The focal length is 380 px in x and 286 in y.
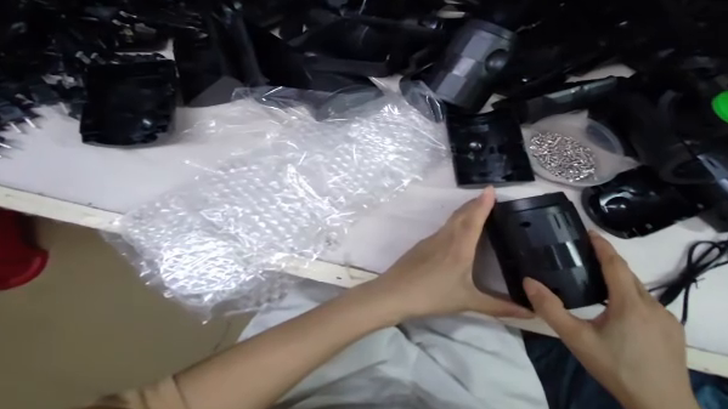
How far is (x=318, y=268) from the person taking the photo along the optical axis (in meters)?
0.36

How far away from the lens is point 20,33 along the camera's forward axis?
353mm

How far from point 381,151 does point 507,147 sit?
0.421 ft

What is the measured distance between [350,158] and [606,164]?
0.27 meters

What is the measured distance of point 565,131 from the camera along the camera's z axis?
0.39 m

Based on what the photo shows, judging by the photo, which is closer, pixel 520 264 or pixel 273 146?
pixel 520 264

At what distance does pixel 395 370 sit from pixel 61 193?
0.42 meters

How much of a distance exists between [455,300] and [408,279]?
0.136ft

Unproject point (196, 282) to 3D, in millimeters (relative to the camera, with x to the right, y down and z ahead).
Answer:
(-130, 76, 344)

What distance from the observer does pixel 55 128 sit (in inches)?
15.65

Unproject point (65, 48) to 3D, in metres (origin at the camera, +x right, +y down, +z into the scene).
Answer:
(-0.289, -0.200, 0.368)

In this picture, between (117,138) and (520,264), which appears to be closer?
(520,264)

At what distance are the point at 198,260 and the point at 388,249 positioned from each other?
0.16 m

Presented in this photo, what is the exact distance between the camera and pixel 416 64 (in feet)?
1.18

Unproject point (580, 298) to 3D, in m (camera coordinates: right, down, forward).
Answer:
(0.160, 0.090, 0.292)

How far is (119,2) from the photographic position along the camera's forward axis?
357 millimetres

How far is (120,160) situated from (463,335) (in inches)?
17.82

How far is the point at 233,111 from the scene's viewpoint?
1.207 feet

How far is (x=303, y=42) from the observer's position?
1.184 feet

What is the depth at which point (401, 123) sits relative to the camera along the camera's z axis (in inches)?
14.54
